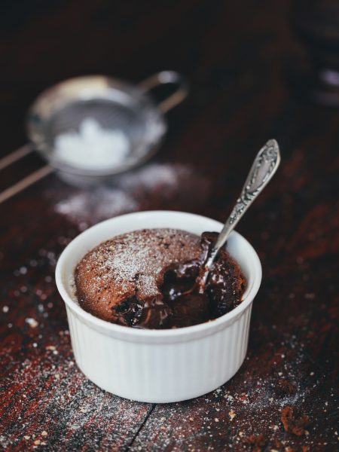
need width of the white ramekin
I need it in mm. Leave out the unit.
87
Distance of the white ramekin from the lens, in mm? Leave out the unit.
382
